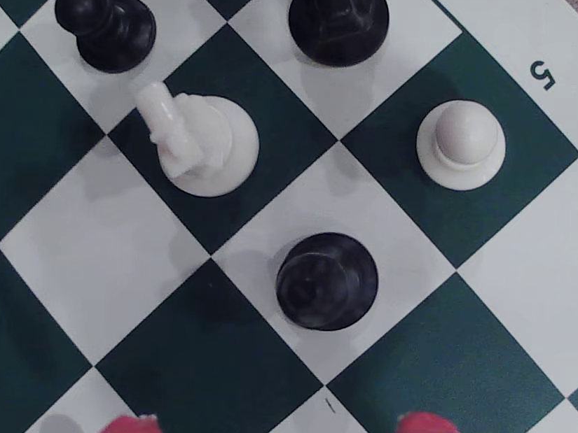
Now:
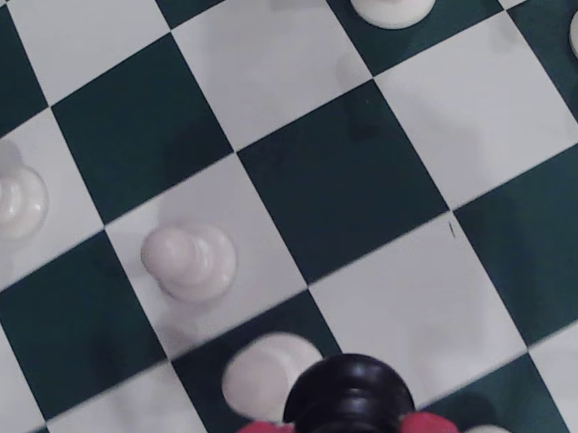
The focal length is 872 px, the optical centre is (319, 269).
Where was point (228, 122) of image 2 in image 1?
[78, 334]
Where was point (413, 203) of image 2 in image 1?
[283, 385]
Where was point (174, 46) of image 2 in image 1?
[6, 262]
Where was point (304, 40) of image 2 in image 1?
[130, 229]
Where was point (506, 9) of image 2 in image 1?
[340, 139]
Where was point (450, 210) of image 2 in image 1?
[323, 386]
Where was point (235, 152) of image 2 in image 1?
[94, 366]
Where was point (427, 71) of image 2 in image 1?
[266, 236]
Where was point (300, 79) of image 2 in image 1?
[136, 274]
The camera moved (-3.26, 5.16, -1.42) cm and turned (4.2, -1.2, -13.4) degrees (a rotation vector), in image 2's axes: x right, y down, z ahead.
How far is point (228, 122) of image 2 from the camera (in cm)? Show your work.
Same point in image 1: (78, 334)
Lens distortion: too large to triangulate
Depth by eye ~ 20.5 cm
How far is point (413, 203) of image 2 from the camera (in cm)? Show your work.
Same point in image 1: (283, 385)
Lens distortion: small
Corrected for the turn = (283, 385) rotated by (-4.2, 1.2, 13.4) degrees = (267, 441)
Parallax in y = 441 - 203 = 238 px
Pixels from centre = 441 - 269 = 172 px
Depth = (focal length * move down - pixels from centre * move ahead) / parallax = (872 * 5.16 - 172 * (-1.42)) / 238 = (4499.52 - (-244.24)) / 238 = 4743.76 / 238 = 19.9 cm
